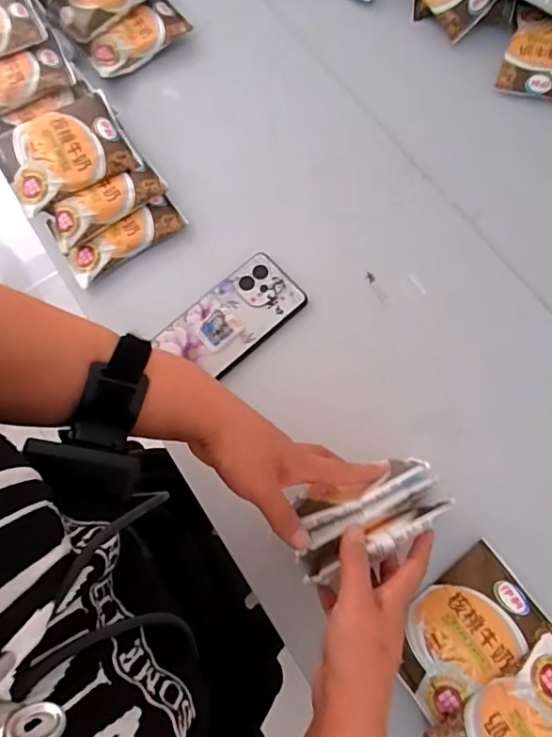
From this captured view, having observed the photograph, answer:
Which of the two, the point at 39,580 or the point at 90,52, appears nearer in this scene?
the point at 39,580

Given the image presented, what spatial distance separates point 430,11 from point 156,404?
1.952 ft

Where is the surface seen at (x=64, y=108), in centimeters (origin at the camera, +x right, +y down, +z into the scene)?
(-22.8, -28.0, 56.6)

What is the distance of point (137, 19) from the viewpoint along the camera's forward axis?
2.093 feet

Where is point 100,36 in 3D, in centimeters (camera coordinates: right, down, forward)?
(-21.0, -39.8, 62.4)

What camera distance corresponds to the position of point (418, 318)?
542 mm

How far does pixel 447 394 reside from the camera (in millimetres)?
515

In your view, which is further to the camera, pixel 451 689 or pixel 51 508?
pixel 451 689

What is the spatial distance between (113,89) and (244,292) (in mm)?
323

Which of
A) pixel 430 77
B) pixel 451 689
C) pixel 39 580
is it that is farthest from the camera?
pixel 430 77

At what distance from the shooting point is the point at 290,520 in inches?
14.83

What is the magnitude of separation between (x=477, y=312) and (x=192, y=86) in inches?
16.87

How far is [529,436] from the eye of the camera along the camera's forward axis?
0.503 m

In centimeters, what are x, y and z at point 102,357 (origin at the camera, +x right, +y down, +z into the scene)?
(-10.6, -0.7, 32.9)

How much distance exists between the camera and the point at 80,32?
642 mm

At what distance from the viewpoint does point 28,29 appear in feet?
1.862

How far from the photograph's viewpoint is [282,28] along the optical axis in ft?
2.096

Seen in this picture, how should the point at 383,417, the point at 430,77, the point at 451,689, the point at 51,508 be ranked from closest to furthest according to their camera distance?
the point at 51,508
the point at 451,689
the point at 383,417
the point at 430,77

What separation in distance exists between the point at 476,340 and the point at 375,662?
32.3 centimetres

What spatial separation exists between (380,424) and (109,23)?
22.36 inches

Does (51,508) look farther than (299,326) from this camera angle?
No

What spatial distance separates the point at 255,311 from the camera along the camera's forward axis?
54.3cm

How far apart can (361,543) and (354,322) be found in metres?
0.238
